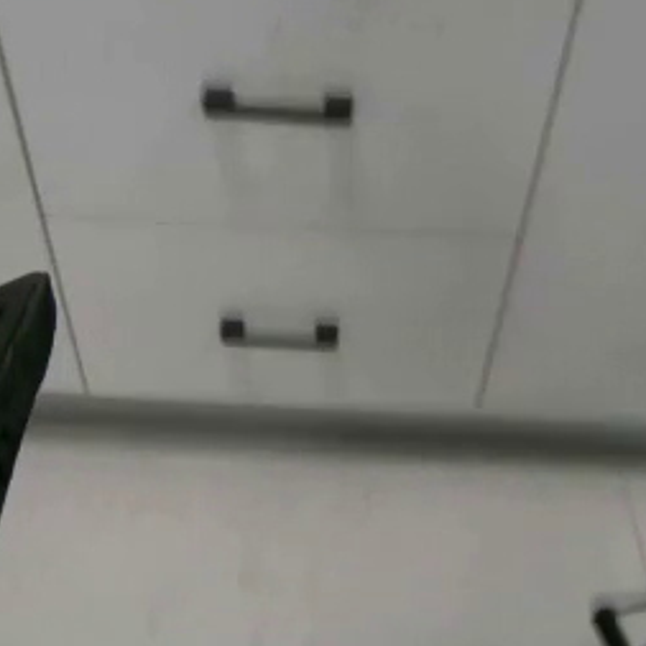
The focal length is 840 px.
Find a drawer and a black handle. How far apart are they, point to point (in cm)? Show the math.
Drawer: pixel (417, 29), depth ≈ 53.3 cm
Black handle: pixel (225, 108), depth ≈ 56.7 cm
Difference in the image plane ≈ 13.3 cm
Depth difference = 56.7 - 53.3 = 3.4 cm
Distance = sqrt(difference in the image plane^2 + depth difference^2) = sqrt(13.3^2 + 3.4^2) = 13.7 cm
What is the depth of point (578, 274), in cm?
66.2
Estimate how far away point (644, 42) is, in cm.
52.9
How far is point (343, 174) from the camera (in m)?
0.611
